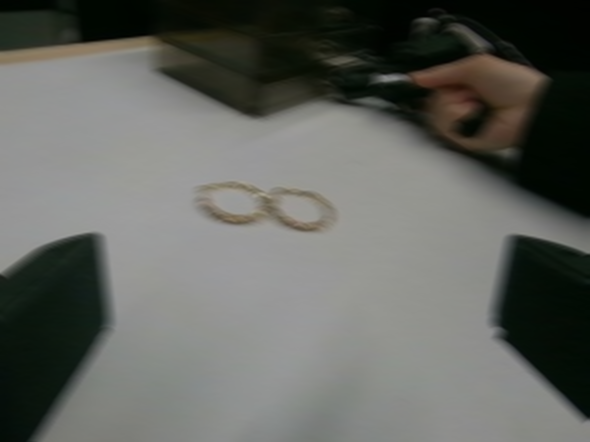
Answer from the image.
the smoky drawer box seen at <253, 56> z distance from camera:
0.339 metres
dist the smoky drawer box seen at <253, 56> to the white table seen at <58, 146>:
0.173 metres
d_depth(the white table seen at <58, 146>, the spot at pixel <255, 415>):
0.112 metres
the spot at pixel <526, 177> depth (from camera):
0.364 metres
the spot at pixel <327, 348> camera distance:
0.188 metres
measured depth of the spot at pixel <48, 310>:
0.066 metres
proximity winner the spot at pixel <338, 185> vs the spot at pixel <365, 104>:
the spot at pixel <338, 185>
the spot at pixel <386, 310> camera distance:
0.216 metres
